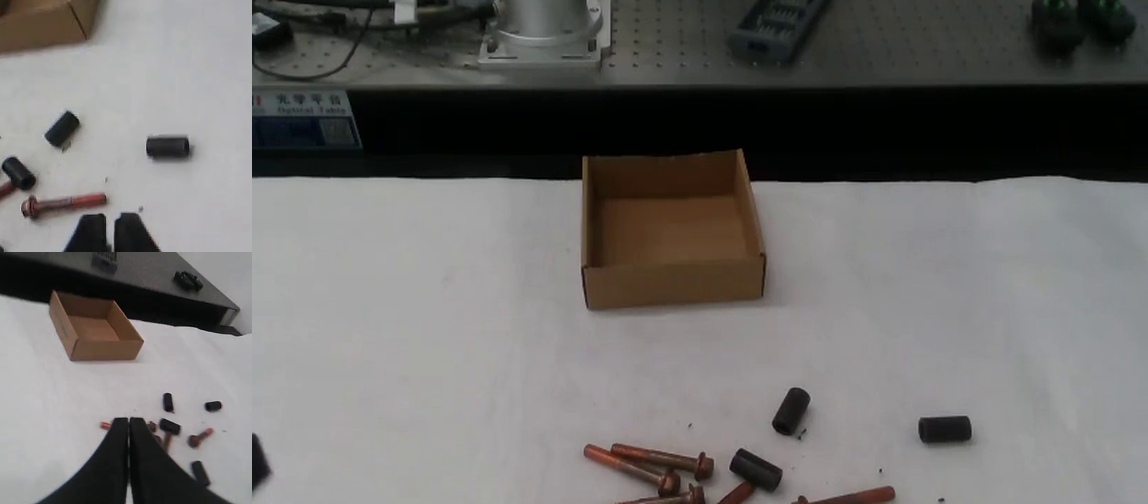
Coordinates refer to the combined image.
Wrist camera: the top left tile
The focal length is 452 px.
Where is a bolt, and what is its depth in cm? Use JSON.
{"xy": [64, 201], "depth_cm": 39.5}
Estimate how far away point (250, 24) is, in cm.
44.3
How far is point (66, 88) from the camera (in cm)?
48.9
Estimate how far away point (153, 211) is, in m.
0.366
